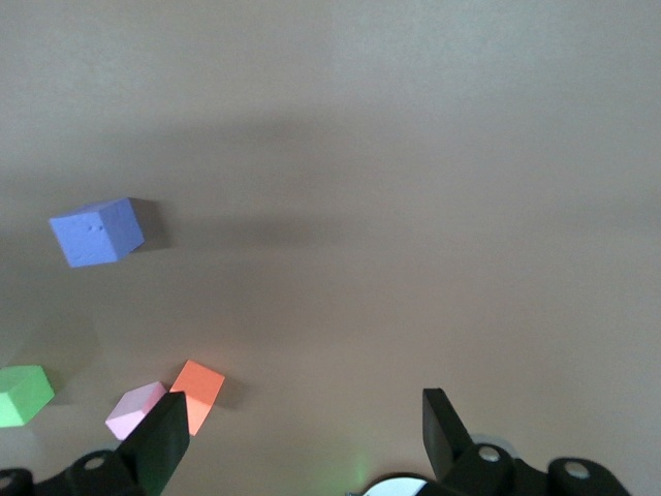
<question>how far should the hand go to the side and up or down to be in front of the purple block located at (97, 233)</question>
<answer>24.8 centimeters left, then 4.6 centimeters up</answer>
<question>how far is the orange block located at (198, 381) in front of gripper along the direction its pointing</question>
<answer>37.8 centimeters</answer>
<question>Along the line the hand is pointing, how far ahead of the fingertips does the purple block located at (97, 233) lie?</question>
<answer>28.6 centimeters</answer>
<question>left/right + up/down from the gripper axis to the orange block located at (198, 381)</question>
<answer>17.4 centimeters left, then 17.0 centimeters down</answer>
